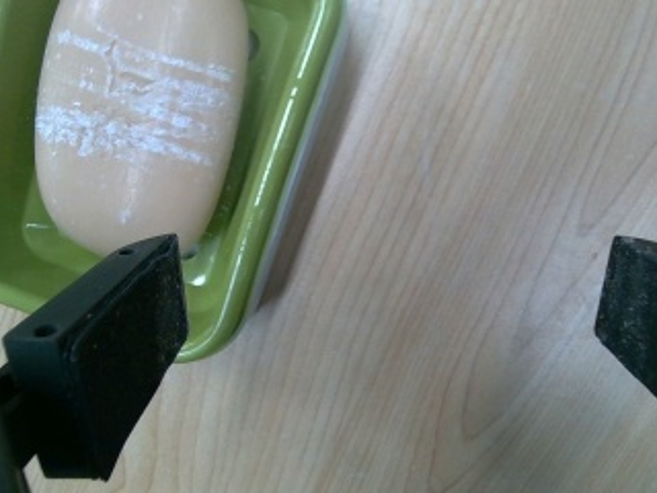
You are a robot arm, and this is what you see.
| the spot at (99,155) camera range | 4.9 inches |
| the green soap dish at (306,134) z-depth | 5.0 inches |
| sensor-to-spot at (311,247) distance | 6.4 inches |
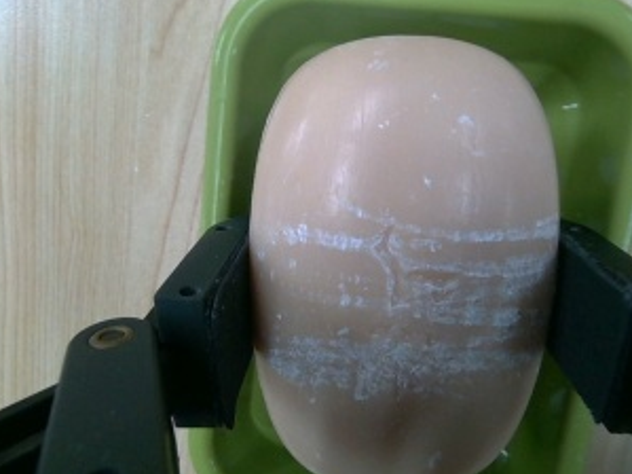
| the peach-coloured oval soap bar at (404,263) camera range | 2.7 inches |
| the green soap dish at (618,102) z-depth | 3.4 inches |
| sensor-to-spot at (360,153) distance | 2.7 inches |
